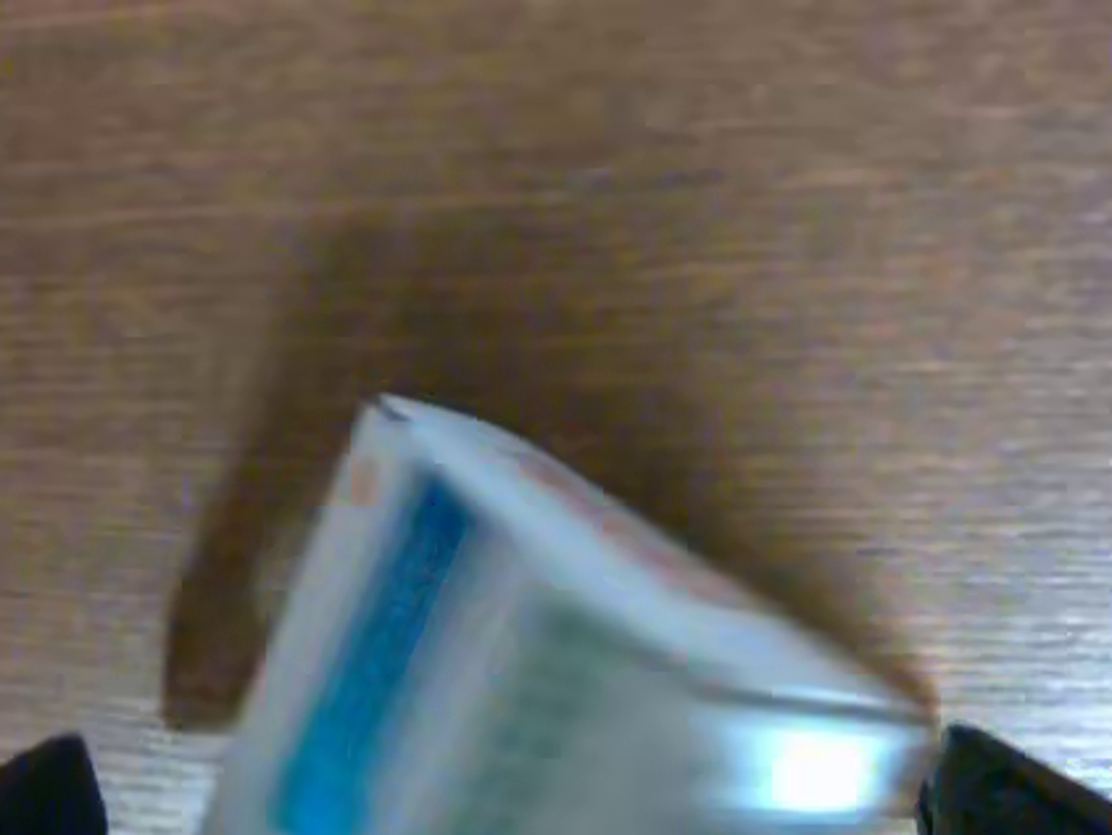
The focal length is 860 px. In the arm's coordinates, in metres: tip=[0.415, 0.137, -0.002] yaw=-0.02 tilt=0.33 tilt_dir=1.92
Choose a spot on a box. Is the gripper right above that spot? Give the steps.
Box: at (520, 712)
Where the gripper would land: (513, 778)
Offset right in the image ~ 0.003 m
Offset up in the image ~ 0.015 m
Image right, in the arm's axes = (cos(yaw), sin(yaw)) = (cos(-0.02), sin(-0.02)) = (1.000, -0.020)
Image up, in the arm's axes = (-sin(yaw), cos(yaw)) = (0.020, 1.000)
Move = offset right * image right + offset up * image up = 0.003 * (1.000, -0.020) + 0.015 * (0.020, 1.000) = (0.003, 0.015) m
New position = tip + move = (0.415, 0.137) + (0.003, 0.015) = (0.418, 0.152) m
Length of the move = sqrt(0.003**2 + 0.015**2) = 0.015 m
Lined up (within 0.02 m)? 0.015 < 0.02, so yes
